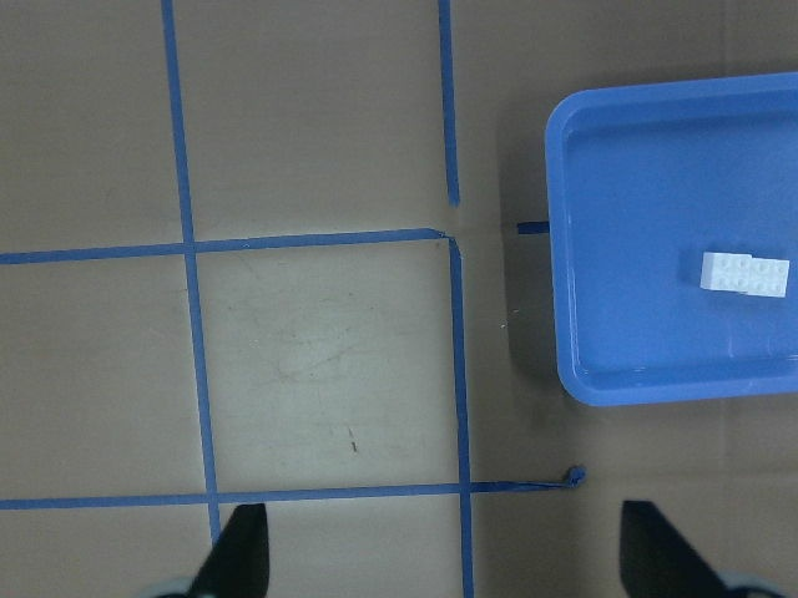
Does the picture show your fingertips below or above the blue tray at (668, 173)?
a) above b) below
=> b
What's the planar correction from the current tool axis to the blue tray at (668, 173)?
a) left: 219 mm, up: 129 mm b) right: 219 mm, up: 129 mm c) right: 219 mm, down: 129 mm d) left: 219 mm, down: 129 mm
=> b
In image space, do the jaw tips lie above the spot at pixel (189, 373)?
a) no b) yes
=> a
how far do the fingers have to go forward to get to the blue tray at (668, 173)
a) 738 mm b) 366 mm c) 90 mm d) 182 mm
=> b
